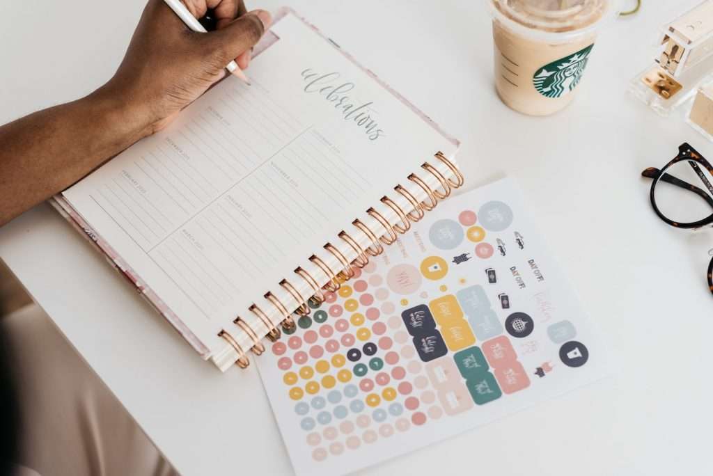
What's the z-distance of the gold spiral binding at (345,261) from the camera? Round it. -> around 28 in
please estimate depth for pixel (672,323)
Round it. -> around 28 in
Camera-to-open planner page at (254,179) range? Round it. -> around 30 in
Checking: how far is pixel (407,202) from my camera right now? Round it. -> around 29 in
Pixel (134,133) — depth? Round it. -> around 30 in
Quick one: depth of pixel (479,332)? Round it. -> around 28 in
